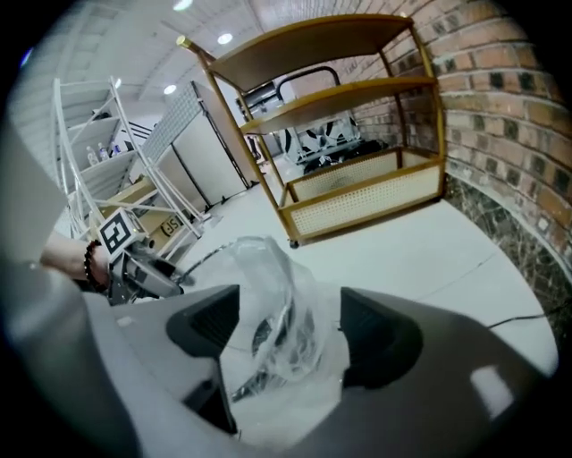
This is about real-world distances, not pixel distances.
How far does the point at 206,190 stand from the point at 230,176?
55.7 centimetres

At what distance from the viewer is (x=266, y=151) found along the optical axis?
1.821 feet

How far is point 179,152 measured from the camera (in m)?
1.648

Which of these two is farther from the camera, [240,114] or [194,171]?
[240,114]

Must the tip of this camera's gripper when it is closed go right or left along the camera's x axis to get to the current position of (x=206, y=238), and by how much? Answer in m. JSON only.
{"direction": "left", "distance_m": 0.708}

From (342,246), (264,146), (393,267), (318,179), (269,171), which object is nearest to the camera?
(393,267)

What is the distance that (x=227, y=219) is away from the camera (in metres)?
1.262

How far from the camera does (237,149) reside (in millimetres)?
1825

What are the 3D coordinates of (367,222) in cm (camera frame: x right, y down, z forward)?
(31.5, -1.6, 48.7)

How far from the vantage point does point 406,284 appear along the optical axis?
0.265 metres

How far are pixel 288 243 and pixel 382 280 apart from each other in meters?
0.391

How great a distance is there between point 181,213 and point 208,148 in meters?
1.106

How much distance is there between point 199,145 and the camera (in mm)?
1563

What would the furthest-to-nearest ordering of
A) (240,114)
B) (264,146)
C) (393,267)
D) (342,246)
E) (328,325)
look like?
(240,114) → (264,146) → (342,246) → (393,267) → (328,325)

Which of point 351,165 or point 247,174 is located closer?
point 351,165

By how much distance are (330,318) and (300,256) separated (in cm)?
24.8

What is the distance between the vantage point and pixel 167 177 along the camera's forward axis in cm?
193.6

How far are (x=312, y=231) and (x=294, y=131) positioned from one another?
943mm

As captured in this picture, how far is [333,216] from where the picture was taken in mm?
444

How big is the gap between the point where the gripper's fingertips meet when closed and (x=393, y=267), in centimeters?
37.8

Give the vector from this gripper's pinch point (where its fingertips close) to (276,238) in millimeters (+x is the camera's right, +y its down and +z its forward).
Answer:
(-46, 7, 558)

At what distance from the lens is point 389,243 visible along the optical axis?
1.240 ft

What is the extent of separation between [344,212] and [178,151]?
2.532 meters

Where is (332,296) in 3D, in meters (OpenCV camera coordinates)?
(0.123, 0.195, 0.341)

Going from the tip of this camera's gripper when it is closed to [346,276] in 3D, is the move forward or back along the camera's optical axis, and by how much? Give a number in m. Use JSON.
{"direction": "forward", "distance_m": 0.260}

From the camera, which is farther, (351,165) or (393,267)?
(351,165)

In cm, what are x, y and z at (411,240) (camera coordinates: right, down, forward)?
(39.8, 4.5, 34.4)
